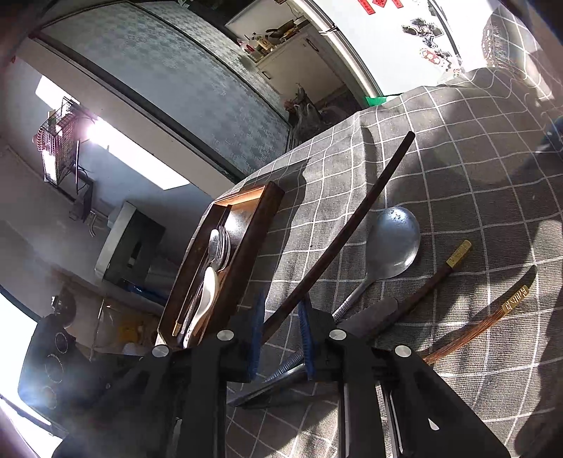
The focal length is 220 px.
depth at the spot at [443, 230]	12.4 cm
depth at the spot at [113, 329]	92.1 cm
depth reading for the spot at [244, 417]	15.2 cm
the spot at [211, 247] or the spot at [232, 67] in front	the spot at [211, 247]
